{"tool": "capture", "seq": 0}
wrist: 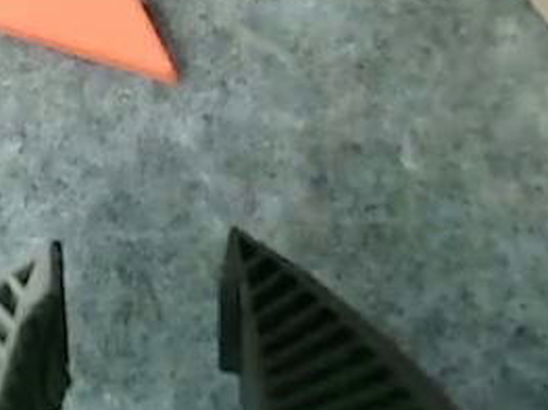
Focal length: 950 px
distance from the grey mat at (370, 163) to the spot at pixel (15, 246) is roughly 2.4 in
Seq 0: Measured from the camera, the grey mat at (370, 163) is 6.4 in away.
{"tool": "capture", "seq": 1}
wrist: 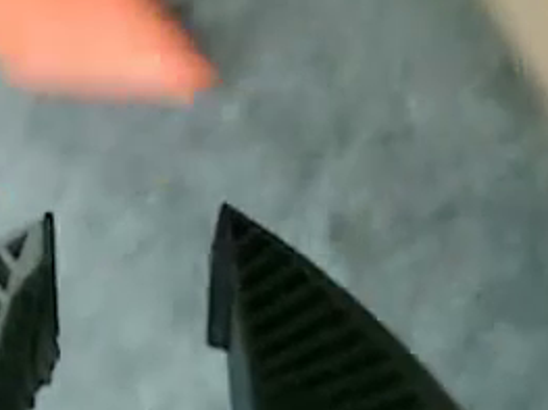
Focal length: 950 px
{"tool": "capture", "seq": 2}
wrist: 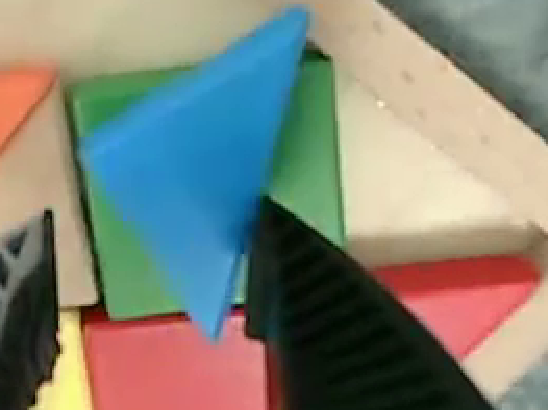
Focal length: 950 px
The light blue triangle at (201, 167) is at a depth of 4.6 in.
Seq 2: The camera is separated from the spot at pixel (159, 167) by 4.5 in.
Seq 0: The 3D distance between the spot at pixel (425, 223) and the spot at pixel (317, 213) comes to 0.7 in.
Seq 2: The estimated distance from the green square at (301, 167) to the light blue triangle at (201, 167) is 0.6 in.
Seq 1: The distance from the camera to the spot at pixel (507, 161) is 7.3 in.
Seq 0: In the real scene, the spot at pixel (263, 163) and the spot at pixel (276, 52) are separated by 0.8 in, point to point.
